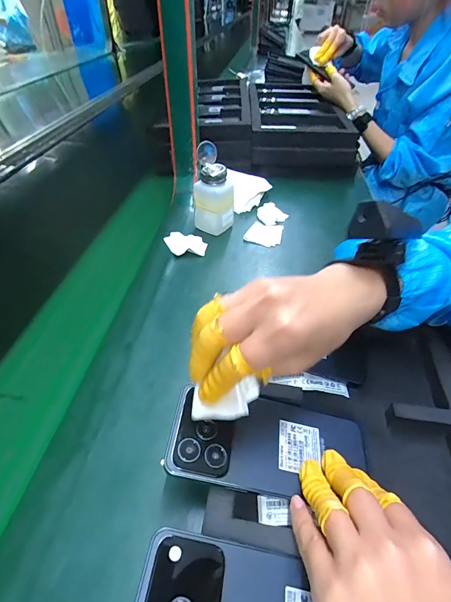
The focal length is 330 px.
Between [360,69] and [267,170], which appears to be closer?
[267,170]

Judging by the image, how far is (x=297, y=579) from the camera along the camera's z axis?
20.8 cm

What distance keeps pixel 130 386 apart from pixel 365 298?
248 millimetres

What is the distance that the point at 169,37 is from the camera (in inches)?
18.24

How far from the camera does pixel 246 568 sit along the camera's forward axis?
0.21 m

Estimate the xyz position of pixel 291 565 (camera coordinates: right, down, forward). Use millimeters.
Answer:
(43, 172, 213)

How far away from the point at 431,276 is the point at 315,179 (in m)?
0.46

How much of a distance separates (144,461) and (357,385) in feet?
0.71

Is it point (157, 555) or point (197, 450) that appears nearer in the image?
point (157, 555)

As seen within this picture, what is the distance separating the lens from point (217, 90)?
915 millimetres

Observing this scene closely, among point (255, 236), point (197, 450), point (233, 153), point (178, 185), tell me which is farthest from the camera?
point (233, 153)

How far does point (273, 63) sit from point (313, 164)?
36.81 inches

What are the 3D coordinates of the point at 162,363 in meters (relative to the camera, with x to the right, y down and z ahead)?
(-0.070, 0.070, 0.366)

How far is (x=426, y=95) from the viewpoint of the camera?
673mm

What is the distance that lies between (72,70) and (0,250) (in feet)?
6.88

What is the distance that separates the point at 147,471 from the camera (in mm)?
282

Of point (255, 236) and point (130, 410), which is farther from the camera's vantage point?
point (255, 236)

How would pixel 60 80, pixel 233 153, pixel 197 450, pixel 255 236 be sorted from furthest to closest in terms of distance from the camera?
pixel 60 80 > pixel 233 153 > pixel 255 236 > pixel 197 450

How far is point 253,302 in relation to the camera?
217mm

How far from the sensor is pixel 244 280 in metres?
0.48

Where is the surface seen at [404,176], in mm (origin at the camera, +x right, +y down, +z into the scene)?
(432, -300, 792)

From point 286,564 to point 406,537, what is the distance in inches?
3.14

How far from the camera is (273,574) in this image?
209mm
